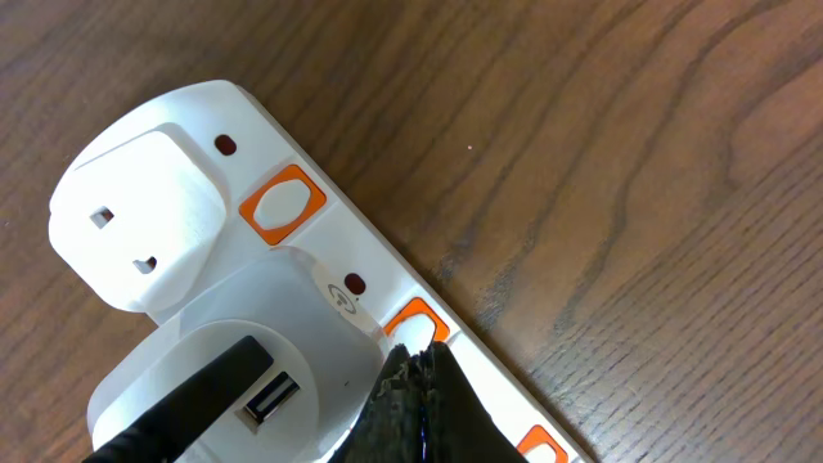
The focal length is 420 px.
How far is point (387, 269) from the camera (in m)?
0.126
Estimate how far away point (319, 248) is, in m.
0.122
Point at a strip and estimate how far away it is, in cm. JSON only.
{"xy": [495, 377], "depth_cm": 12.8}
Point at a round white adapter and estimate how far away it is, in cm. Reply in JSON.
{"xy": [337, 367], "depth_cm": 9.1}
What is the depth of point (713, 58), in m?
0.137
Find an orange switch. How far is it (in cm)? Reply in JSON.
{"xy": [418, 320], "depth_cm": 12.5}
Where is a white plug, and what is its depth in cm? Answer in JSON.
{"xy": [135, 211], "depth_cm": 11.6}
